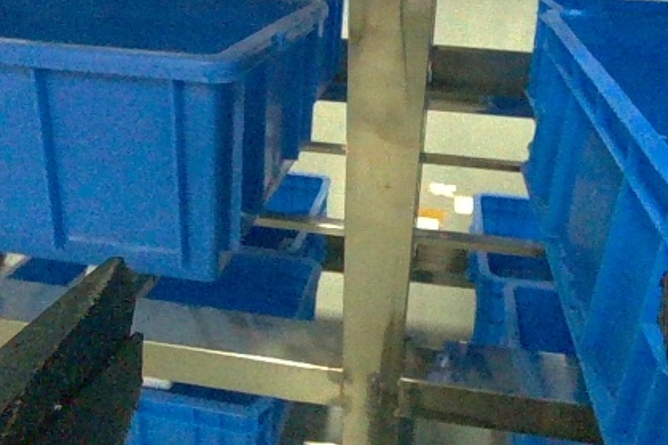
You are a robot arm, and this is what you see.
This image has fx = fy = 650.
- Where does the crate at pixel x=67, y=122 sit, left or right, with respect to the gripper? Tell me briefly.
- left
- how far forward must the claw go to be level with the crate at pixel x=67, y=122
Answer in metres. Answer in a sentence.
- That'd be 0.317 metres.
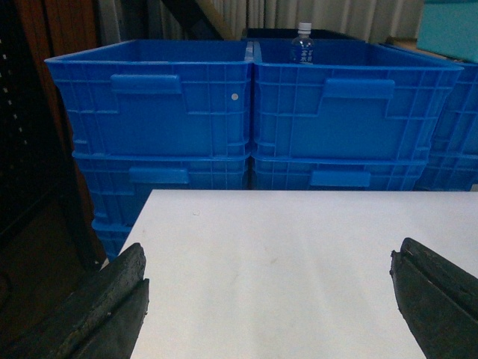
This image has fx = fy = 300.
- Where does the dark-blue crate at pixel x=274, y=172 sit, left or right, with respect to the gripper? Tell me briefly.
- right
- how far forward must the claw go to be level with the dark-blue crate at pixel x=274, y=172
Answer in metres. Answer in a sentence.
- That'd be 0.407 metres.
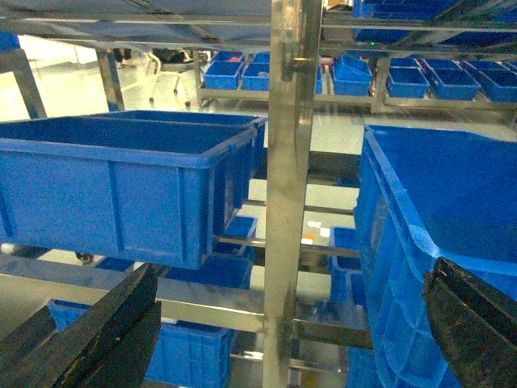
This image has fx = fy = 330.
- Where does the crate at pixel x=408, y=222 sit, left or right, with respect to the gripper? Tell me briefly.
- right
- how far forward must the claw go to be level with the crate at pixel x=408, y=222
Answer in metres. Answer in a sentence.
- That'd be 0.159 metres.
